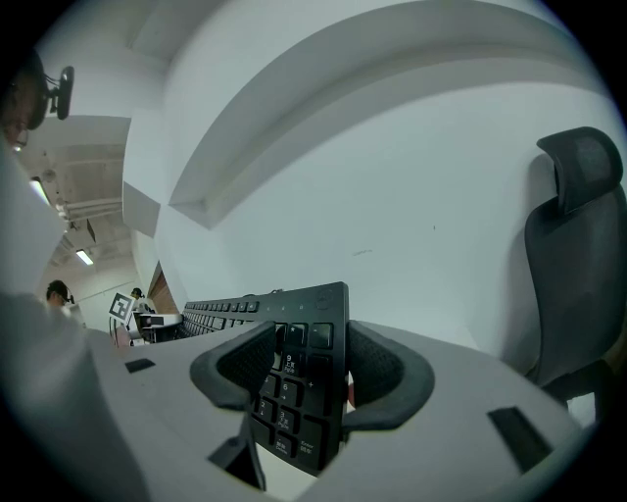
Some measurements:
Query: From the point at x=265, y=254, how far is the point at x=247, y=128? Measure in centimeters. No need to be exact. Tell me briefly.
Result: The point at x=265, y=254 and the point at x=247, y=128 are 35 centimeters apart.
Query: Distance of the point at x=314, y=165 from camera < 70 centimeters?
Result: Yes
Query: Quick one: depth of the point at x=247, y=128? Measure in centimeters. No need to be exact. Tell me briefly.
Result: In camera coordinates, the point at x=247, y=128 has a depth of 31 centimeters.
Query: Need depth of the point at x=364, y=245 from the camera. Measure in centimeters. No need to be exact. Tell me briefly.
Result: The point at x=364, y=245 lies at roughly 22 centimeters from the camera.
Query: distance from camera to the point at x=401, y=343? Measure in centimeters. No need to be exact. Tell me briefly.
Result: The z-distance from the camera to the point at x=401, y=343 is 6 centimeters.
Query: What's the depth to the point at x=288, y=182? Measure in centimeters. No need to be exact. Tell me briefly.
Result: The camera sees the point at x=288, y=182 at a depth of 36 centimeters.
